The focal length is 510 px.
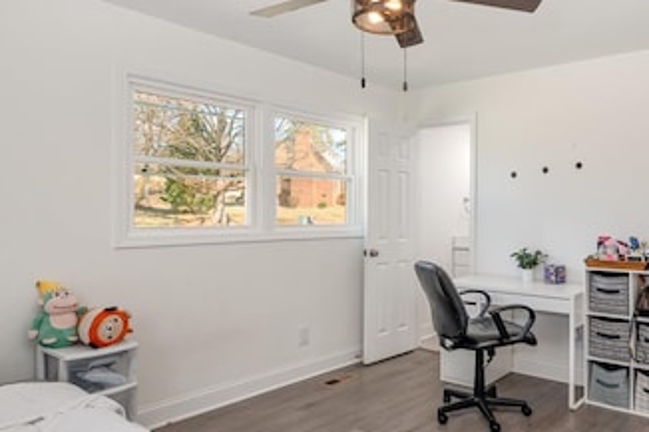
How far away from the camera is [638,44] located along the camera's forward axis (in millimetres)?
3103

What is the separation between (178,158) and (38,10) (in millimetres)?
1026

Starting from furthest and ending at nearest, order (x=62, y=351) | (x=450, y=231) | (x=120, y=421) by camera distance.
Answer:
(x=450, y=231), (x=62, y=351), (x=120, y=421)

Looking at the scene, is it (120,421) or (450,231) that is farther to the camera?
(450,231)

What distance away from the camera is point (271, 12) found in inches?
87.7

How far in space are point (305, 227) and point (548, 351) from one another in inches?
84.8

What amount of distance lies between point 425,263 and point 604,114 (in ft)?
5.89

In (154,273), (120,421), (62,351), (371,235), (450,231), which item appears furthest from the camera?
(450,231)

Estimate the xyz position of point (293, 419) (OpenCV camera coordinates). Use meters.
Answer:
(-0.15, 1.28, 3.34)

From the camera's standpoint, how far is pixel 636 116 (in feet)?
10.6

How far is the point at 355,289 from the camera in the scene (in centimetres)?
448

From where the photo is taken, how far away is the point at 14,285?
3.02 metres

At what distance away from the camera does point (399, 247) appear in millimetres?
4612

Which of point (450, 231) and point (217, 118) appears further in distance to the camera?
point (450, 231)

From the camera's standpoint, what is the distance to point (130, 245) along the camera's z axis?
3368 mm

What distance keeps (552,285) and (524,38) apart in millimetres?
1773

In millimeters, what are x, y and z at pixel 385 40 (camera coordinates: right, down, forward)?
(449, -1194, 3495)

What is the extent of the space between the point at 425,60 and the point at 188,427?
2.96 metres

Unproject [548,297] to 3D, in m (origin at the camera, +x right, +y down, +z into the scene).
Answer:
(1.51, 0.55, 3.19)

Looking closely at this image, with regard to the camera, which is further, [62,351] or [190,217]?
[190,217]

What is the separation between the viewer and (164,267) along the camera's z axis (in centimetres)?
350

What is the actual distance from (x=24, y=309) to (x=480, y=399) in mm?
2536

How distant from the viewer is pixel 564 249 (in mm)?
3657
